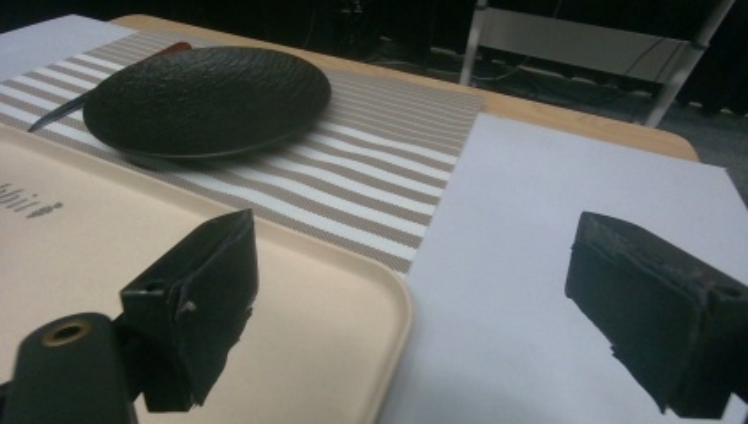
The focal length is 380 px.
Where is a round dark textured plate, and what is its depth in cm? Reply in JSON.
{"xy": [216, 101], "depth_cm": 36.4}
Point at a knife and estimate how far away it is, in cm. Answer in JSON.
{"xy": [73, 105], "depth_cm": 35.5}
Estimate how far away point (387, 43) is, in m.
2.20
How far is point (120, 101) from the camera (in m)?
0.34
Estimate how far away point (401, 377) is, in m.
0.19
